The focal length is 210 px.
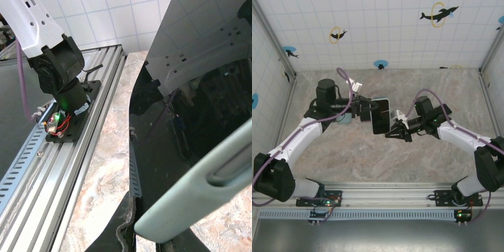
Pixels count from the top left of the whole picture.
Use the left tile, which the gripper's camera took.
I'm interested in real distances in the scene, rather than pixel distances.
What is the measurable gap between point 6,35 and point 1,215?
1.047 metres

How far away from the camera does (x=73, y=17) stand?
0.639 meters

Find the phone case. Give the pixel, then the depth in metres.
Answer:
[235, 168], 0.046 metres

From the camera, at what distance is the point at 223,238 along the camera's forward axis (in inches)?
8.82

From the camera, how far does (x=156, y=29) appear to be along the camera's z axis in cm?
61.8

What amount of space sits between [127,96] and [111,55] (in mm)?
235

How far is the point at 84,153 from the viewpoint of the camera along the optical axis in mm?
376

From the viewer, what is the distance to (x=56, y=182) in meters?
0.344

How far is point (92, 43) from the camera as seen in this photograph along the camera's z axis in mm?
691

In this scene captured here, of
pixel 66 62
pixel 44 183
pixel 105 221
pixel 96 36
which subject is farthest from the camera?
pixel 96 36

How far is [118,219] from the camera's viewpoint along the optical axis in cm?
6.7

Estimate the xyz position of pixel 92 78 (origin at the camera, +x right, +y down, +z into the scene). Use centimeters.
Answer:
(-9.0, -12.8, 56.2)

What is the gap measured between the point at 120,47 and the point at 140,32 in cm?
7.8

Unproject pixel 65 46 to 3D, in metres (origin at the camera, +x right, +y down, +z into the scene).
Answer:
(-0.107, -0.141, 0.376)

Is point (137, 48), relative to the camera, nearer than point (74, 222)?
No

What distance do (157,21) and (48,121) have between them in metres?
0.428

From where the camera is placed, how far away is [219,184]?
4.9cm

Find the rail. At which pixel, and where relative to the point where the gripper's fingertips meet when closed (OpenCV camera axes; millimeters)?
(51, 173), offset (-136, 46, 267)

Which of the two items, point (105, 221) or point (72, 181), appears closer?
point (105, 221)
